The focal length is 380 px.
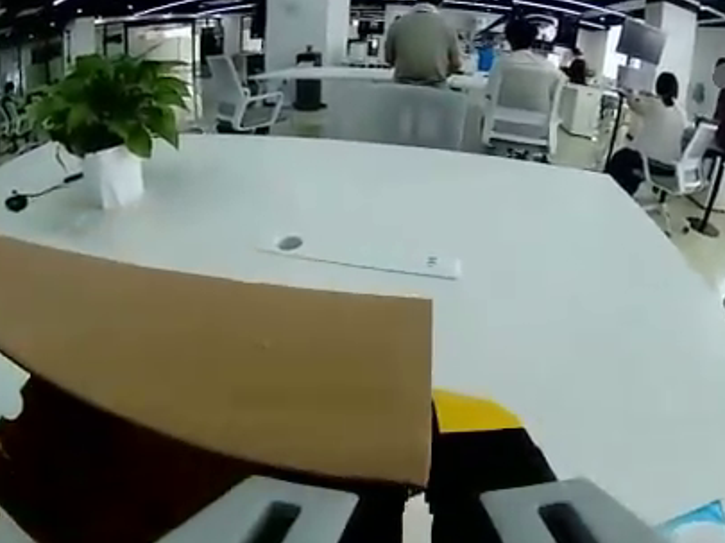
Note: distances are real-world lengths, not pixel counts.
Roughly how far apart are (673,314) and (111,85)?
40.23 inches

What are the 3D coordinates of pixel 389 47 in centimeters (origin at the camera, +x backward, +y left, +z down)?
(-238.8, -16.5, -161.2)

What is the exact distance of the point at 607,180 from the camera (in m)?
0.863

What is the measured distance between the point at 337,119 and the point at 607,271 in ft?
3.470

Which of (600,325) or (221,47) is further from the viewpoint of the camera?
(221,47)

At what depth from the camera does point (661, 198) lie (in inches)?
95.36

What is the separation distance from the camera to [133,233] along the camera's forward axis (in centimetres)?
58.8

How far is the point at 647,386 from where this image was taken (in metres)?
0.314

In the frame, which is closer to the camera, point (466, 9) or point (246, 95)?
point (246, 95)

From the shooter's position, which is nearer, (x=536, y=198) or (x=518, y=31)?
(x=536, y=198)

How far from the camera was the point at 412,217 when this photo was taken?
2.134ft

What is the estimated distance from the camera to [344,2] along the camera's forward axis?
4665 mm

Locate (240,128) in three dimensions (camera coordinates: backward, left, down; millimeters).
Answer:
(-2499, 905, -1005)

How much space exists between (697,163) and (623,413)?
2945mm

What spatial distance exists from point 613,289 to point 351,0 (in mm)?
6399

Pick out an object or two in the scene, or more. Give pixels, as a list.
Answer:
- lid [187,355]

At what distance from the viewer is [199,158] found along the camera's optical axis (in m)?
0.944

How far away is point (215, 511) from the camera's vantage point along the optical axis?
5.5 cm
